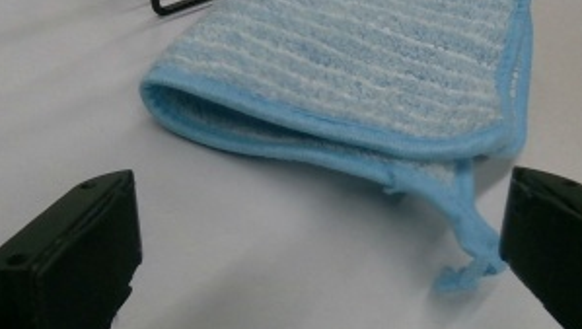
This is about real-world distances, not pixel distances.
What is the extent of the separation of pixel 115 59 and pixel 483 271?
17.8 centimetres

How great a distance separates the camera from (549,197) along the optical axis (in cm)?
8.1

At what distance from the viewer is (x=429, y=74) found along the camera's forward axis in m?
0.184

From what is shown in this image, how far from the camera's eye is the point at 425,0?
0.722 ft

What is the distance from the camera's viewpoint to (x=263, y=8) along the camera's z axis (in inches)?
7.91

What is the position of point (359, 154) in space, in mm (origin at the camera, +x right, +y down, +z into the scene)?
(24, -3, 149)

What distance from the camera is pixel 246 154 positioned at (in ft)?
0.566

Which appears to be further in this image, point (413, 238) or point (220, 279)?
point (413, 238)

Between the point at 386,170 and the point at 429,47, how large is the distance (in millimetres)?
82

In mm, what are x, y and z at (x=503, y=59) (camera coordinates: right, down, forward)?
(96, -48, 194)

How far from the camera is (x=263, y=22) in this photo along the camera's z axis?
0.633 ft

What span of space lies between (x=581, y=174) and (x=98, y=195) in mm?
202

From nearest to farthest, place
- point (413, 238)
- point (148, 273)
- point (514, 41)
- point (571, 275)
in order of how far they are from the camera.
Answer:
point (571, 275) → point (148, 273) → point (413, 238) → point (514, 41)

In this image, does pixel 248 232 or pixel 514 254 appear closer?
pixel 514 254

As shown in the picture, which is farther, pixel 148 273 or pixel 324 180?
pixel 324 180

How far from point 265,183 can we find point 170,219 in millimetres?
39

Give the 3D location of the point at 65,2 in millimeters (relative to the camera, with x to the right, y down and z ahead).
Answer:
(-119, -86, 218)

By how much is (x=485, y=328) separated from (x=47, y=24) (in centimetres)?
23.3

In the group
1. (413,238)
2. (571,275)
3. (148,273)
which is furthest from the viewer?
(413,238)

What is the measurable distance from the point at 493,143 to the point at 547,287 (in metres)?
0.082

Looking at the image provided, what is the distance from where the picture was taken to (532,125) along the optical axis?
8.23 inches

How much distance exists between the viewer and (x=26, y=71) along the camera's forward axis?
0.185 m

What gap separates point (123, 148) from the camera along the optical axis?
0.167 metres
